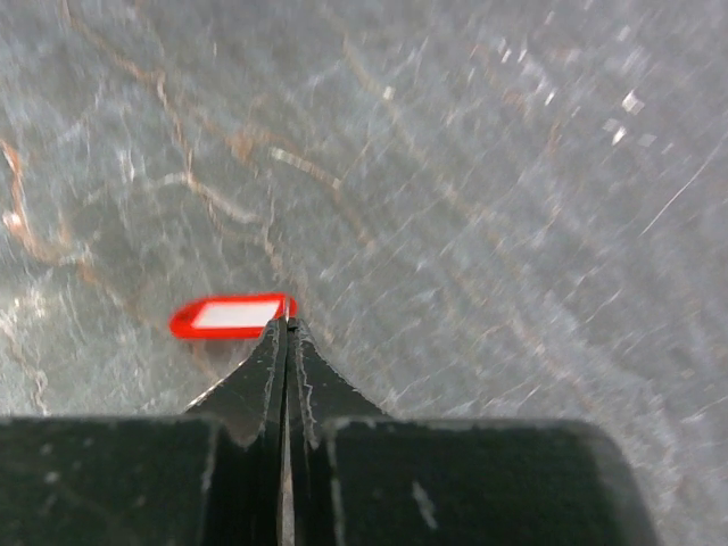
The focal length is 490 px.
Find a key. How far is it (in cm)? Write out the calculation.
Location: (229, 317)
Edges: (169, 320), (282, 315)
Size in pixels = √((282 − 169)² + (320 − 315)²) = 113 px
Real size ≈ 4.2 cm
Depth = focal length × real size / size in pixels = 490 × 4.2 / 113 = 18.2 cm
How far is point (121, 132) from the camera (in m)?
0.197
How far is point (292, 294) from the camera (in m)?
0.194
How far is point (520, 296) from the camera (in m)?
0.216
